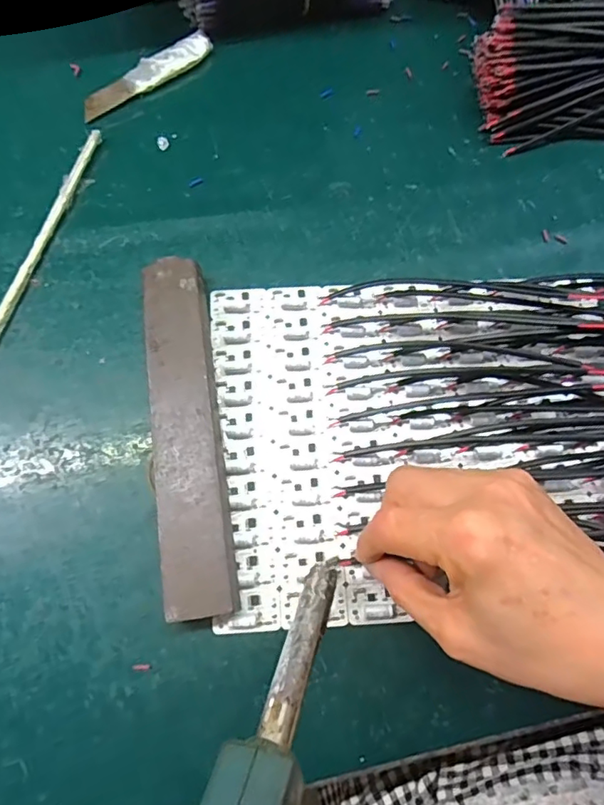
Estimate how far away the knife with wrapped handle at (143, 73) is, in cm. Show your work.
Edge pixels: (84, 107), (211, 41)
Real span ≈ 10.2 cm
Span in the image = √((211 − 84)² + (107 − 41)²) = 143 px
Focal length ≈ 530 px
Distance from the camera = focal length × real span / span in the image = 530 × 10.2 / 143 = 37.8 cm
